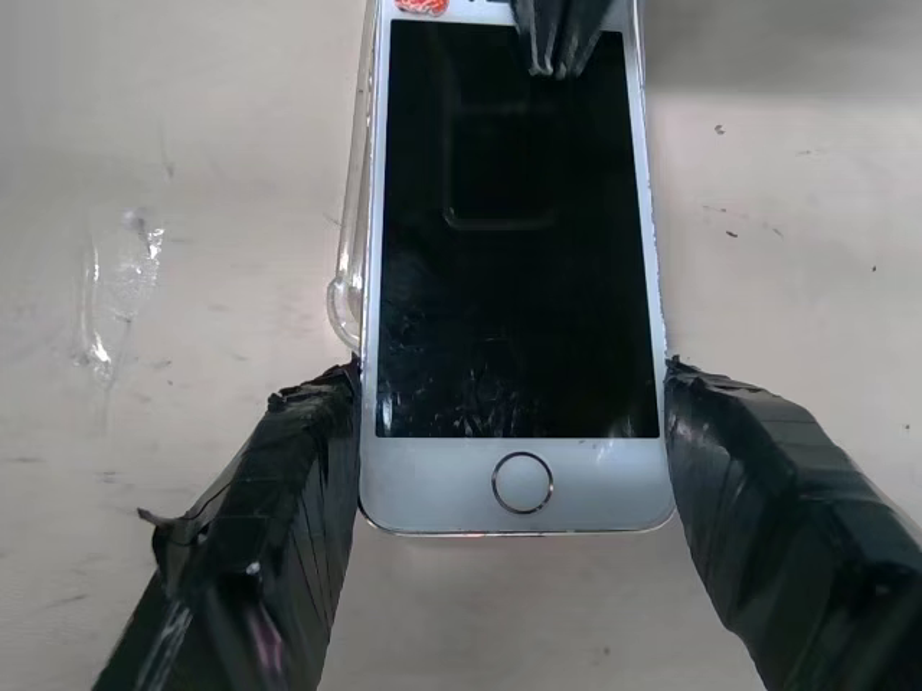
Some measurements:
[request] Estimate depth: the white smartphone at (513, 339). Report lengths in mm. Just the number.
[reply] 103
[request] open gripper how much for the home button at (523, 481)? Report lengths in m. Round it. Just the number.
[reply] 0.01
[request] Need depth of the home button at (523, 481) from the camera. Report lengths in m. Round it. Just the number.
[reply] 0.10
